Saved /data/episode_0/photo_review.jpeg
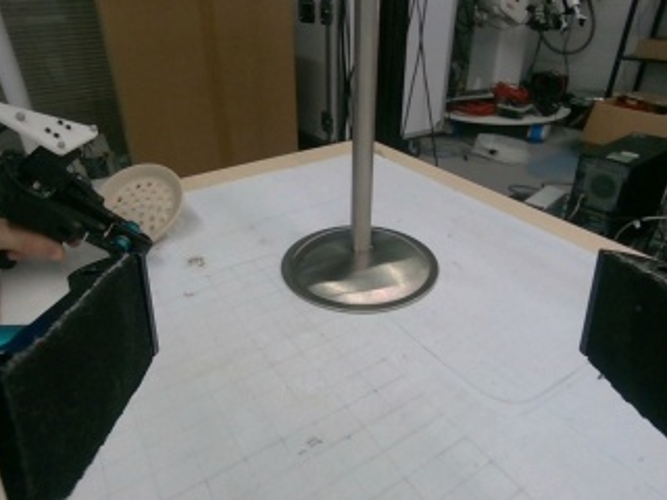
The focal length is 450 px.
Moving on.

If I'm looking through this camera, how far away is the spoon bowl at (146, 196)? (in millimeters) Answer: From the lens, the spoon bowl at (146, 196) is about 513 millimetres away.
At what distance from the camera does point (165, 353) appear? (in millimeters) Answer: The distance from the camera to point (165, 353) is 331 millimetres.
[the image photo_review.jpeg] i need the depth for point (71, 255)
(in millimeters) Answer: The z-distance from the camera to point (71, 255) is 454 millimetres.
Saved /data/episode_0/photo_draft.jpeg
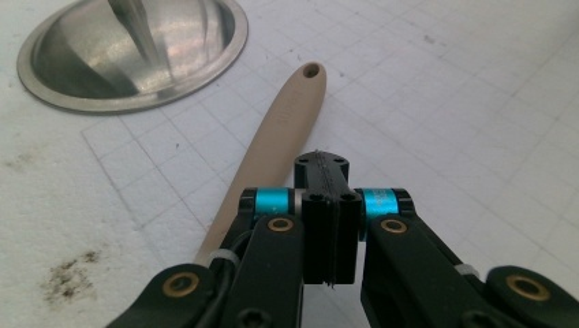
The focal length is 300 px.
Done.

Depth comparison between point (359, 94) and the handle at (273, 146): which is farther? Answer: Of point (359, 94) and the handle at (273, 146), the more remote from the camera is point (359, 94).
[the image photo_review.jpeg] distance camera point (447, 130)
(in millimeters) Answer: The camera is separated from point (447, 130) by 2975 millimetres.
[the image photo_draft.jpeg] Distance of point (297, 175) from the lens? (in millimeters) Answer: Point (297, 175) is at a depth of 90 millimetres.
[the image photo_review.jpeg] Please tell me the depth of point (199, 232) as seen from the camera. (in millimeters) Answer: Relative to the camera, point (199, 232) sits at a depth of 494 millimetres.
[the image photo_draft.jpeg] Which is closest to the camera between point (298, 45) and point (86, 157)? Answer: From the camera's viewpoint, the closer of point (298, 45) and point (86, 157) is point (86, 157).
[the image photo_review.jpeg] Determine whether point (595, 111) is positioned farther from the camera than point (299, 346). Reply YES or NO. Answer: YES
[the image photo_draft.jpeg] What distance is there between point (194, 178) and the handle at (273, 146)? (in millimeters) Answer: The real-world distance between point (194, 178) and the handle at (273, 146) is approximately 42 millimetres.
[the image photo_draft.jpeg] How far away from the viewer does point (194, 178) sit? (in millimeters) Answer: The camera sees point (194, 178) at a depth of 140 millimetres.
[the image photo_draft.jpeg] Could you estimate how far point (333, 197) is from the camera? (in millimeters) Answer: The range from the camera to point (333, 197) is 70 millimetres.
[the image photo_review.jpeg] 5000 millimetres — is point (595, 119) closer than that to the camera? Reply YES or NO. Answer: YES
